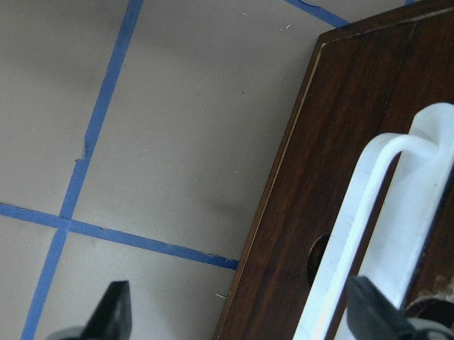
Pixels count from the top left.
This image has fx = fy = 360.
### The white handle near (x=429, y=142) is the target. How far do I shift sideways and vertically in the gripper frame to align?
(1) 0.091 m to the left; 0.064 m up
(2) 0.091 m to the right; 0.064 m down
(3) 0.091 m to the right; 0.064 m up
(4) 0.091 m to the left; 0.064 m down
(3) 0.091 m to the right; 0.064 m up

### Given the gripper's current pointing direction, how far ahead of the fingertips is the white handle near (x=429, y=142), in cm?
1.2 cm

